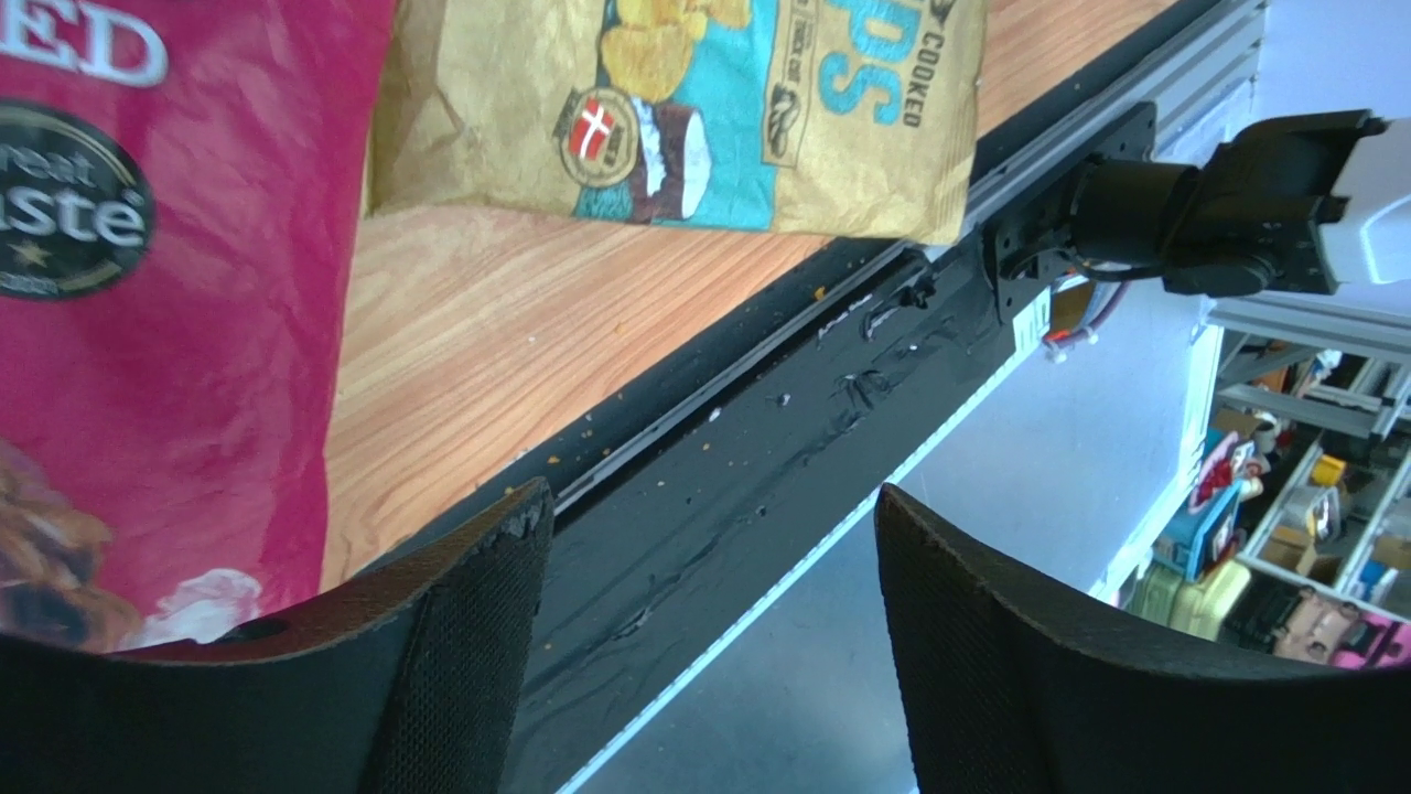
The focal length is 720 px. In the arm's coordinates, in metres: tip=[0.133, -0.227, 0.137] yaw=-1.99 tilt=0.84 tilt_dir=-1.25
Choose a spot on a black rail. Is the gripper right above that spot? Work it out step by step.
Black rail: pixel (795, 414)
Spot straight below the gripper: (474, 358)
Error right in the picture: about 0.157 m
Error up in the picture: about -0.057 m
Picture right, in the arm's axes = (cos(yaw), sin(yaw)) = (cos(-1.99), sin(-1.99)) = (-0.407, -0.913)
Picture up, in the arm's axes = (-sin(yaw), cos(yaw)) = (0.913, -0.407)
Move = error right * picture right + error up * picture up = 0.157 * (-0.407, -0.913) + (-0.057) * (0.913, -0.407) = (-0.116, -0.120) m
Goal = tip + move = (0.133, -0.227) + (-0.116, -0.120) = (0.017, -0.347) m
Length of the move = sqrt((-0.116)^2 + (-0.120)^2) = 0.167 m
Lined up (within 0.02 m)? 0.167 >= 0.02, so no
